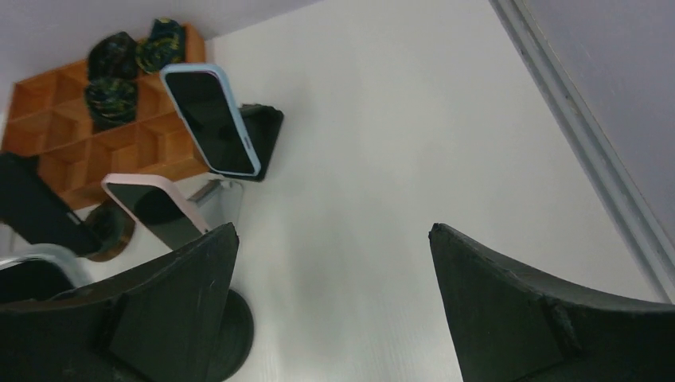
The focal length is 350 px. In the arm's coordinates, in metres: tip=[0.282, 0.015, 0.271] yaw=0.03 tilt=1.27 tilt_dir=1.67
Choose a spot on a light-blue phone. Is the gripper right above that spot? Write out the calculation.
Light-blue phone: pixel (208, 119)
Where the gripper would land: (385, 291)
Error right in the picture ≈ -0.185 m
Error up in the picture ≈ 0.186 m
Picture right, in the arm's axes = (cos(yaw), sin(yaw)) = (cos(0.03), sin(0.03)) = (1.000, 0.030)
Picture up, in the arm's axes = (-sin(yaw), cos(yaw)) = (-0.030, 1.000)
Move = error right × picture right + error up × picture up = -0.185 × (1.000, 0.030) + 0.186 × (-0.030, 1.000) = (-0.191, 0.180) m
Target = tip + move = (0.282, 0.015) + (-0.191, 0.180) = (0.091, 0.195) m
Length of the move = √((-0.191)² + 0.180²) = 0.262 m
Lined up (within 0.02 m)? 0.262 ≥ 0.02, so no
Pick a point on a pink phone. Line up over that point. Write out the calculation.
Pink phone: pixel (152, 210)
Where the gripper would land: (385, 291)
Error right in the picture ≈ -0.230 m
Error up in the picture ≈ 0.076 m
Picture right, in the arm's axes = (cos(yaw), sin(yaw)) = (cos(0.03), sin(0.03)) = (1.000, 0.030)
Picture up, in the arm's axes = (-sin(yaw), cos(yaw)) = (-0.030, 1.000)
Move = error right × picture right + error up × picture up = -0.230 × (1.000, 0.030) + 0.076 × (-0.030, 1.000) = (-0.232, 0.069) m
Target = tip + move = (0.282, 0.015) + (-0.232, 0.069) = (0.050, 0.084) m
Length of the move = √((-0.232)² + 0.069²) = 0.242 m
Lined up before moving (within 0.02 m)? 0.242 ≥ 0.02, so no
